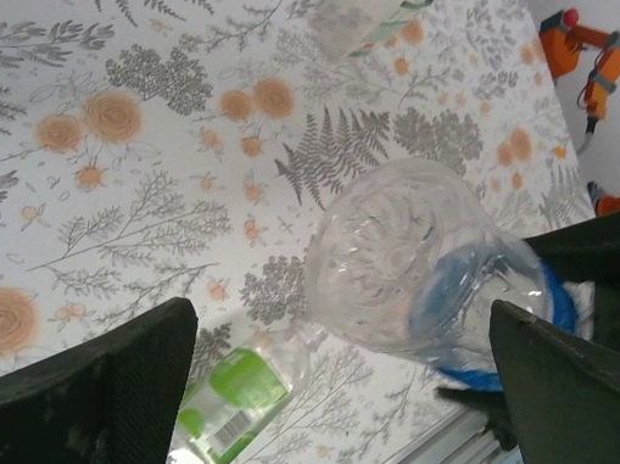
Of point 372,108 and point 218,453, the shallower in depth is point 218,453.
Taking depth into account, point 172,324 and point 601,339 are 202 millimeters apart.
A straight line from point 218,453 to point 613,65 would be 749 millimeters long.
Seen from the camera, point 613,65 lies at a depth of 691 millimeters.
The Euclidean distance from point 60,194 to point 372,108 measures 316 millimeters.
